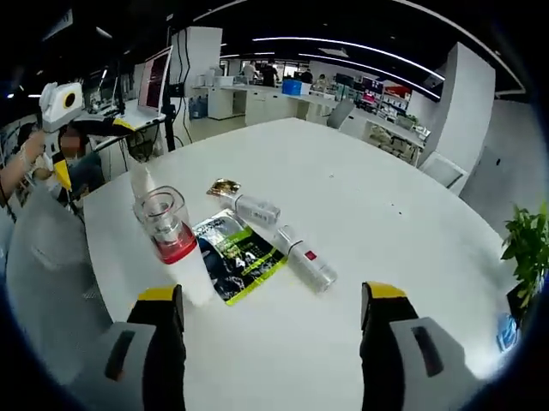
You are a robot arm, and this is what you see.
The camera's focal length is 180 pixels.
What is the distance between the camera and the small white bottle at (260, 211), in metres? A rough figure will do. About 0.32 metres from the camera.
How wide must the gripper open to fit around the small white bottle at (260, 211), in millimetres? My estimate is 42 millimetres.
